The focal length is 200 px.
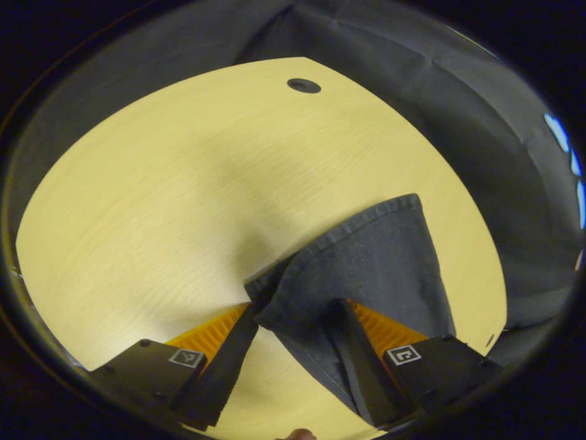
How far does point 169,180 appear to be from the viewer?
0.174m

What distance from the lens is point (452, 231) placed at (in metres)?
0.260

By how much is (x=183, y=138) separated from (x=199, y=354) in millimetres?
242

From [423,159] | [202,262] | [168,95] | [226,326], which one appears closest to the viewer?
[226,326]

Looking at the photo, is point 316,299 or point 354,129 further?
point 354,129

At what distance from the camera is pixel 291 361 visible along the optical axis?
14.7 centimetres

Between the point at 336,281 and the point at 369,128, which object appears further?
the point at 369,128

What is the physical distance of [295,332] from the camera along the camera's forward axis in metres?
0.151

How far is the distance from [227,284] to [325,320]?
0.099m

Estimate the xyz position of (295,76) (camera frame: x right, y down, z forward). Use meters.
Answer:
(0.004, -0.325, 0.289)

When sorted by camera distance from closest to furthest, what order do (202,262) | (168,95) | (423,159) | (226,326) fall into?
(226,326) < (202,262) < (168,95) < (423,159)

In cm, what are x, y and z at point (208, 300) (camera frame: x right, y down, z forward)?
(-7.6, 8.2, 15.1)

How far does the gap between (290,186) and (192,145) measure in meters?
0.129

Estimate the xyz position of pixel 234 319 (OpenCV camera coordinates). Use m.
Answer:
(-0.044, 0.085, 0.125)

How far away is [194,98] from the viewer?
0.707 feet

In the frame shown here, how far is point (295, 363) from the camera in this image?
0.148m

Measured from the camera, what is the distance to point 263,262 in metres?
0.174

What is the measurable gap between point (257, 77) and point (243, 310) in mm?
401

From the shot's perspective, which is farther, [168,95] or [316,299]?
[168,95]

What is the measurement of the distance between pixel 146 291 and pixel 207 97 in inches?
11.80

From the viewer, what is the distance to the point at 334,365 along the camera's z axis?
14.4 centimetres

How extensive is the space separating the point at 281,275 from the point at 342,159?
0.176 metres

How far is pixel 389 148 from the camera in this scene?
0.897 feet
